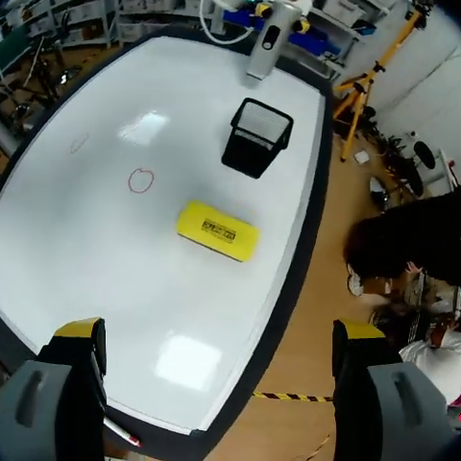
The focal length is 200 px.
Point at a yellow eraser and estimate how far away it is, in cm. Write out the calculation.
Location: (221, 232)
Edges: (180, 213), (253, 248)
Size in the image = sqrt((253 - 180)**2 + (248 - 213)**2) = 81 px
Actual size ~ 10.9 cm
Distance from the camera = focal length * actual size / size in the image = 200 * 10.9 / 81 = 26.9 cm
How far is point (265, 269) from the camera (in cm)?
29.6
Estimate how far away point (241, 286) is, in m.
0.285
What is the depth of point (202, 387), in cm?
24.3
